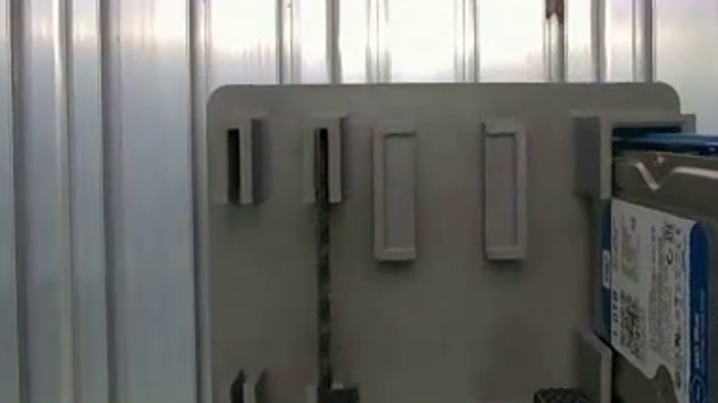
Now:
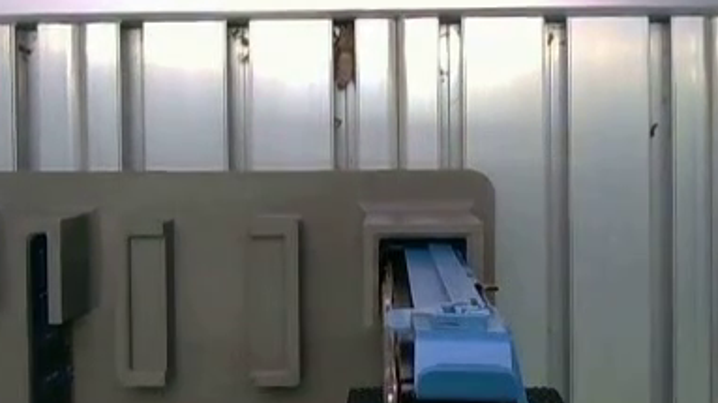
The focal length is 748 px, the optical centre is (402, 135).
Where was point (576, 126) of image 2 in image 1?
out of view
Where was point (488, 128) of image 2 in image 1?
[672, 50]
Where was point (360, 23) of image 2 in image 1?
out of view
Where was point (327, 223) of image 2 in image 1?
[546, 126]
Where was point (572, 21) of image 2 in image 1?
out of view
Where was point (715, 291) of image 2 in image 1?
out of view
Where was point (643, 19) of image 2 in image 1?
out of view
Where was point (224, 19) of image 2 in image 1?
out of view
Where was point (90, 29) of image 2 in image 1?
out of view
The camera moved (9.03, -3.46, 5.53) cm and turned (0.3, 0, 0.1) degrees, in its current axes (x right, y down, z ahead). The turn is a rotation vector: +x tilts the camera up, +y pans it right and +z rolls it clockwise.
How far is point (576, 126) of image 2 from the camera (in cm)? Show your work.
In image 1: out of view, so can't triangulate
Depth ≈ 28.2 cm
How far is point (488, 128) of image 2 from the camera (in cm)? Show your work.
In image 1: (672, 50)
Lens distortion: small
With the camera's turn undone = (672, 50) rotated by (-0.3, 0, -0.1) degrees = (672, 53)
Shift in x = 672 − 488 = 184 px
Pixels from centre = 672 − 402 = 270 px
Depth = (focal length × move right − pixels from centre × move ahead) ÷ shift = (748 × 9.03 − 270 × 5.53) ÷ 184 = (6754.44 − 1493.1) ÷ 184 = 5261.34 ÷ 184 = 28.6 cm
